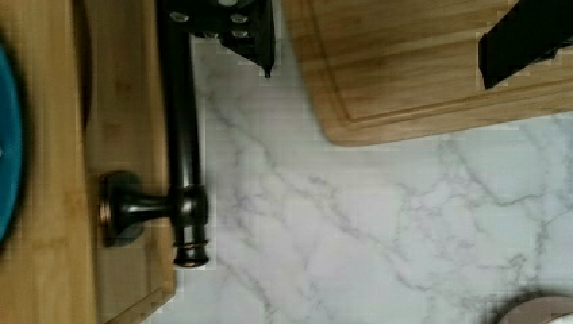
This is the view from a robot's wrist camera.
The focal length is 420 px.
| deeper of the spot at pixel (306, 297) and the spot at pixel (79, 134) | The spot at pixel (306, 297). |
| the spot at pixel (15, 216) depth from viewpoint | 25 cm. |
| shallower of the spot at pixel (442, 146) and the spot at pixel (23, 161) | The spot at pixel (23, 161). |
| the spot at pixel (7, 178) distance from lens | 23 cm. |
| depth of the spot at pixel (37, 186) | 25 cm. |
